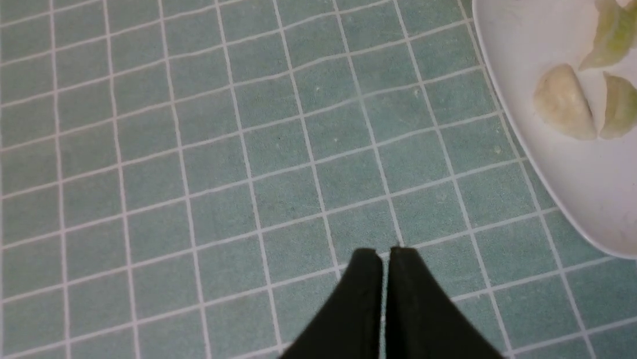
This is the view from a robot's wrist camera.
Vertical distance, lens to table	359 mm
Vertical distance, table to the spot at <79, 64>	0 mm
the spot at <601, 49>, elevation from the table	22 mm
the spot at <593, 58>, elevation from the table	17 mm
